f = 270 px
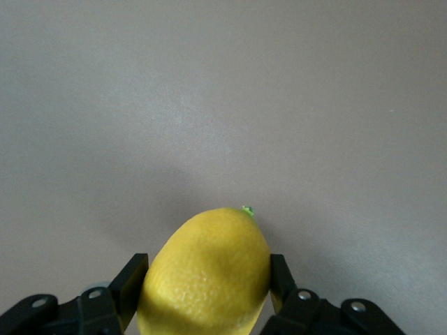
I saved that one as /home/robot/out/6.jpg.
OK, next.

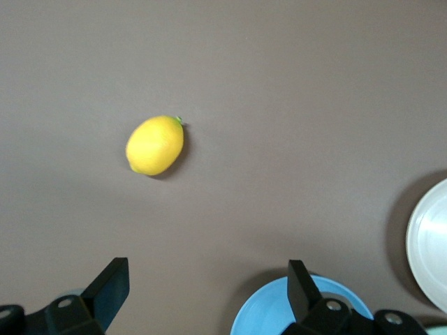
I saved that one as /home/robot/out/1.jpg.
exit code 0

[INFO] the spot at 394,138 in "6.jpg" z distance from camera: 23.7 centimeters.
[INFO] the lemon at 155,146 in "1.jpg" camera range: 33.8 centimeters.
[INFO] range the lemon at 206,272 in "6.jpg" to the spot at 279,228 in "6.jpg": 13.1 centimeters.
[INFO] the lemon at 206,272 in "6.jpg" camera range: 11.7 centimeters.
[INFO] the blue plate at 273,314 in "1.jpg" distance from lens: 37.0 centimeters.
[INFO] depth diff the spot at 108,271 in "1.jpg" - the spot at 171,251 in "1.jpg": -25.6 centimeters.
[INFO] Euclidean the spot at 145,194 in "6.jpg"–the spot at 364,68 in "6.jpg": 22.4 centimeters.
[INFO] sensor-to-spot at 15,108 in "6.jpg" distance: 24.3 centimeters.
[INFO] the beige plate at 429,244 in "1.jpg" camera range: 36.3 centimeters.
